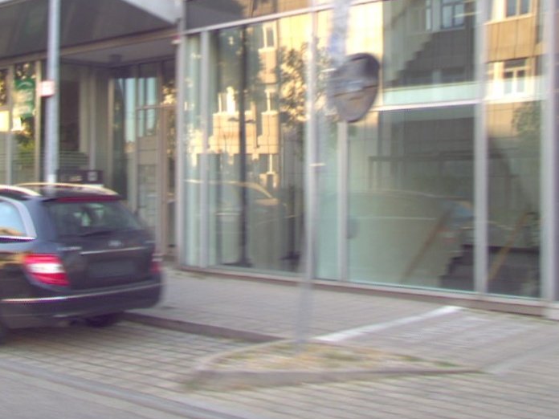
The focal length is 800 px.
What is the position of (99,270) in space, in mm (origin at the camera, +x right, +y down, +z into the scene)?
(-1578, 517, 6921)

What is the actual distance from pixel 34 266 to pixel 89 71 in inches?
369

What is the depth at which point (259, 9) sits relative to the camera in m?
11.0

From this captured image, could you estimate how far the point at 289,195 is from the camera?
13.7m

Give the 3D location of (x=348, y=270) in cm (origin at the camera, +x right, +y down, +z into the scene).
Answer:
(92, 80, 1114)

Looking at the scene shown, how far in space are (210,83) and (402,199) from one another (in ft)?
11.0

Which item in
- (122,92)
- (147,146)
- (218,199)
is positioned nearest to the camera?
(218,199)

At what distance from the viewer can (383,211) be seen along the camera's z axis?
473 inches

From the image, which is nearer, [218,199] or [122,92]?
[218,199]

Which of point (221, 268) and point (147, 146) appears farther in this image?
point (147, 146)

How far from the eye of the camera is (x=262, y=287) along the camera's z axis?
1077 cm

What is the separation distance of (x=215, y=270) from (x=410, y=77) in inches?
158

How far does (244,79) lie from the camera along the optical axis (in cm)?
1275

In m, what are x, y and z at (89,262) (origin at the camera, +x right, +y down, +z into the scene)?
(-1.65, 0.45, 6.81)

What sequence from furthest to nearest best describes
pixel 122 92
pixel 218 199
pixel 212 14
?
pixel 122 92, pixel 218 199, pixel 212 14

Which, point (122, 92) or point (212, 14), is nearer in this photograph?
point (212, 14)

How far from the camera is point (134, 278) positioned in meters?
7.13

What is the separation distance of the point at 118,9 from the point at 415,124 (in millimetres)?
4880

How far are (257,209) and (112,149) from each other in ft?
11.9

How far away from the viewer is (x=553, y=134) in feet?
35.2

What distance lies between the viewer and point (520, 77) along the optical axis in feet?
30.1

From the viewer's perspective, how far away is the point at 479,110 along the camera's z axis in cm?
1006

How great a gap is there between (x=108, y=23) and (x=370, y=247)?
5052mm
